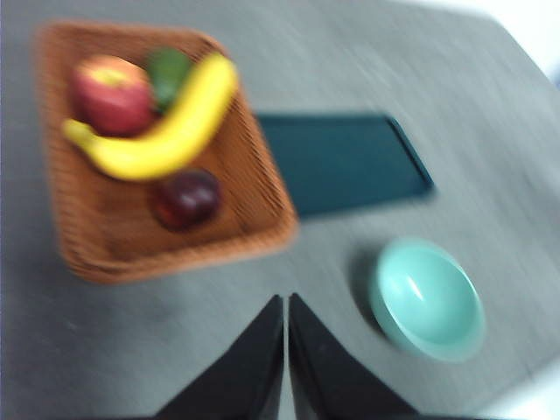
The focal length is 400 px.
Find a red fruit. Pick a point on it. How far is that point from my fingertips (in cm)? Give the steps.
Where the fingertips would meet: at (289, 306), depth ~ 12.3 cm
Red fruit: at (184, 200), depth ~ 35.2 cm
Forward = object depth - fingertip depth = 35.2 - 12.3 = 22.9 cm
Right of the fingertips ~ -9.2 cm
Down from the fingertips ~ -3.8 cm
Total distance = sqrt(forward**2 + right**2 + down**2) = sqrt(22.9**2 + (-9.2)**2 + (-3.8)**2) = 25.0 cm
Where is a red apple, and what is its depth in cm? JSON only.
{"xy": [114, 96], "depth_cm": 36.3}
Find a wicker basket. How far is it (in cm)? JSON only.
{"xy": [114, 242], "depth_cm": 36.3}
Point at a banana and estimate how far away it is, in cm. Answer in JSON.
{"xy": [152, 155], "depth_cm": 37.3}
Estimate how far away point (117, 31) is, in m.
0.425
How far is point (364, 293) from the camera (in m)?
0.443
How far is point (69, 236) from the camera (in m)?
0.295
